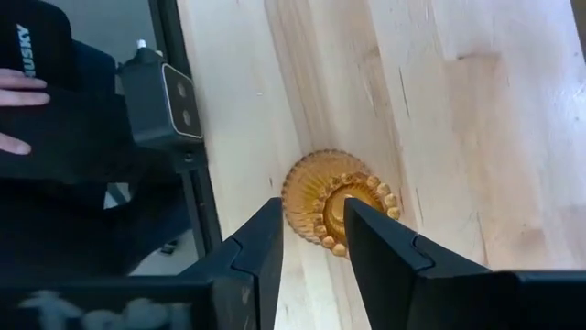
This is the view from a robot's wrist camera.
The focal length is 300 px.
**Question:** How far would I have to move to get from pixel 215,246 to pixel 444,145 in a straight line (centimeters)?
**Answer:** 18.2

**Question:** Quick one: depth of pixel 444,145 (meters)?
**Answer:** 0.216

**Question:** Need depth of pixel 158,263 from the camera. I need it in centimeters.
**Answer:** 86.5

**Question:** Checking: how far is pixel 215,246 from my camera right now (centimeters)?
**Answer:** 21.5

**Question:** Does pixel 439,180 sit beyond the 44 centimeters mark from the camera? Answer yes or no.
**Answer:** no

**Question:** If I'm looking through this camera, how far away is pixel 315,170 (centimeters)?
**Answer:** 19.5

